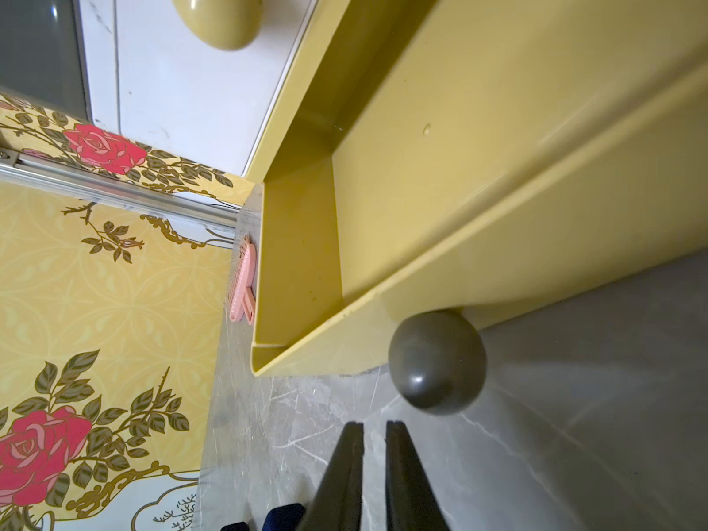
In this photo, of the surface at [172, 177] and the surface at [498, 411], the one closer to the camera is the surface at [498, 411].
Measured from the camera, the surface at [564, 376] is 0.086 m away.
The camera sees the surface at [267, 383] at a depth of 0.302 m.
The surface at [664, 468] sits 0.065 m from the camera.
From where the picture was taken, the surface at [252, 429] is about 0.313 m away.
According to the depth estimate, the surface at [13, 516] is 0.466 m from the camera.
